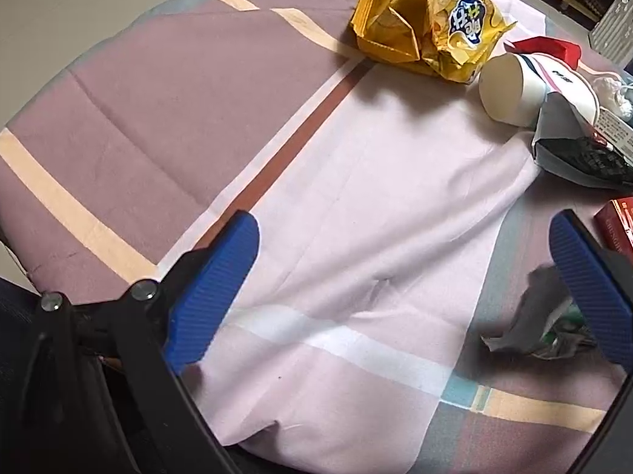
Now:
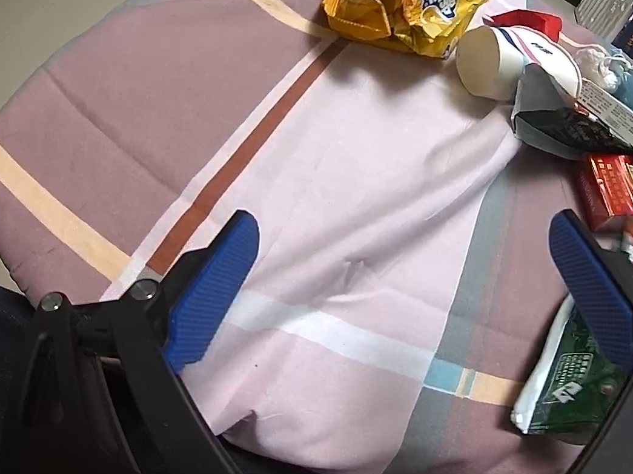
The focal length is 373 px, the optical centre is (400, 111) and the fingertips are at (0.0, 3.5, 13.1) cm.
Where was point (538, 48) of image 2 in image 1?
[559, 76]
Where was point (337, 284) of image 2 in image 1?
[362, 301]
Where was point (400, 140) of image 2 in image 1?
[423, 162]
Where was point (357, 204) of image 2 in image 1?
[381, 224]
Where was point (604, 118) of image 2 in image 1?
[620, 147]
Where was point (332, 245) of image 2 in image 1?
[359, 263]
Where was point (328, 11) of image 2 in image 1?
[357, 32]
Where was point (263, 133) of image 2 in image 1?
[291, 151]
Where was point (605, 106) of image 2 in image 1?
[621, 135]
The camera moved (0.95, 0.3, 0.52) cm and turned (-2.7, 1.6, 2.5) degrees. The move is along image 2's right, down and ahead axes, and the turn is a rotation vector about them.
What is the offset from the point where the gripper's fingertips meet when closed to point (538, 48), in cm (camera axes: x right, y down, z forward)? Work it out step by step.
In image 1: (559, 76)
Lens distortion: small
Corrected for the turn = (559, 76) rotated by (2.7, -1.6, -2.5) degrees = (546, 52)
Disparity in x = 546 - 538 = 8 px, too small to triangulate
Depth by eye ≈ 26.6 cm
Right of the camera ≈ 10.4 cm
Down from the camera ≈ -4.8 cm
From the fingertips = (right, down, depth) - fingertips = (10.4, -4.8, 26.6) - (0.0, 3.5, 13.1) = (10.4, -8.3, 13.5) cm
Would the fingertips close on that exact spot? no
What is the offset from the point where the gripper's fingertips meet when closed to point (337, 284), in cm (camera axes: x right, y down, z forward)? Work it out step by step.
In image 1: (362, 301)
Lens distortion: too large to triangulate
Depth by eye ≈ 14.1 cm
Right of the camera ≈ -2.6 cm
Down from the camera ≈ 7.2 cm
From the fingertips = (right, down, depth) - fingertips = (-2.6, 7.2, 14.1) - (0.0, 3.5, 13.1) = (-2.6, 3.7, 1.0) cm
Would the fingertips close on that exact spot? no
